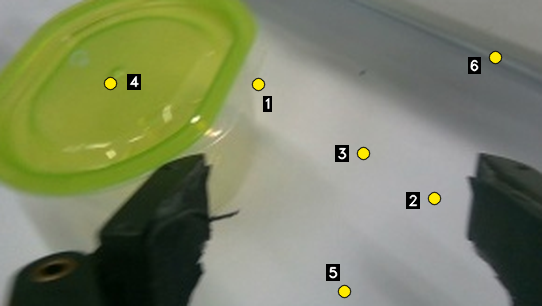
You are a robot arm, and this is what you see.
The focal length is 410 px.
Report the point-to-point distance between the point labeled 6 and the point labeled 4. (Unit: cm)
about 16.9 cm
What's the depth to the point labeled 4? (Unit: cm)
about 16.3 cm
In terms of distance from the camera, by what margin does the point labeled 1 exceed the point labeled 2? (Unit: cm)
about 6.2 cm
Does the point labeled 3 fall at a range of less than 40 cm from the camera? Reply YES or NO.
YES
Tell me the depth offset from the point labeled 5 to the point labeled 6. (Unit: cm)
about 3.3 cm
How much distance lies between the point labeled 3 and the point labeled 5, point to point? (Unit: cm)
about 6.1 cm
